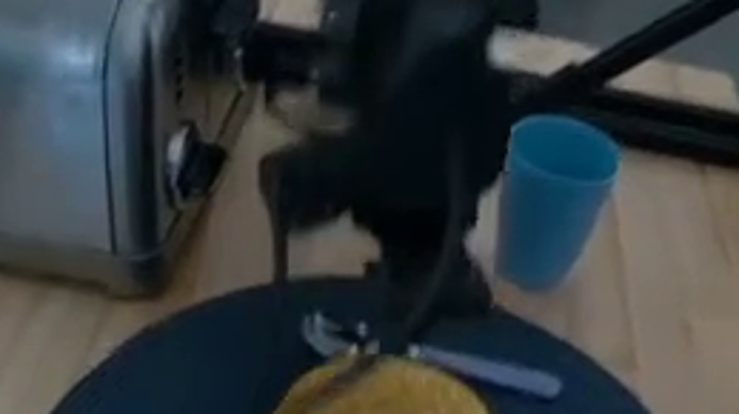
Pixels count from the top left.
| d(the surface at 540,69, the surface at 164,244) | 45 cm. |
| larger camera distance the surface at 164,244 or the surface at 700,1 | The surface at 700,1. |
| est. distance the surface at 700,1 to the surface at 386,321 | 46 cm. |
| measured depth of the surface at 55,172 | 56 cm. |
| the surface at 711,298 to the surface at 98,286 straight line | 44 cm. |
